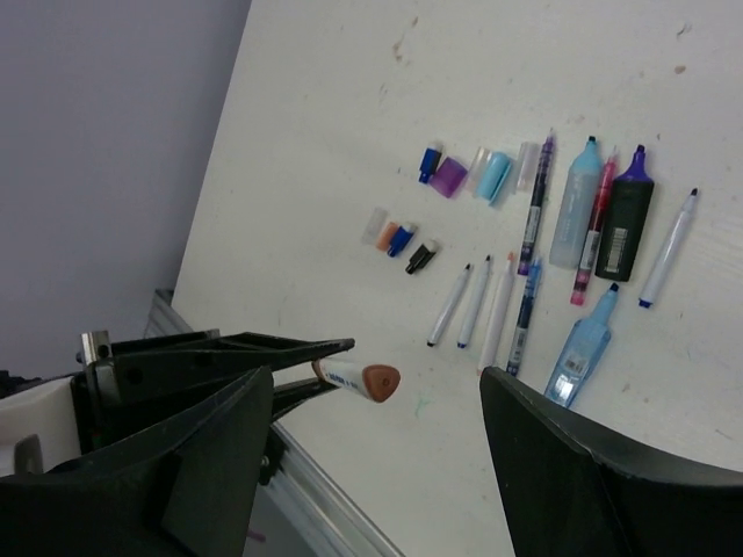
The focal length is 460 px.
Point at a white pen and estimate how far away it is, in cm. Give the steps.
Pixel: (675, 238)
Edge pixels: (644, 306), (697, 189)
Span in pixels = sqrt((697 - 644)**2 + (306 - 189)**2) = 128 px
Actual span ~ 8.7 cm
Depth = focal length * actual span / span in pixels = 460 * 8.7 / 128 = 31.3 cm
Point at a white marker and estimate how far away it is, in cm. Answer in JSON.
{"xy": [470, 318], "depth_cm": 41.3}
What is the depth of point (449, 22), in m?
0.43
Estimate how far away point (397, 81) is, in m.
0.47
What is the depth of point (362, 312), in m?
0.50
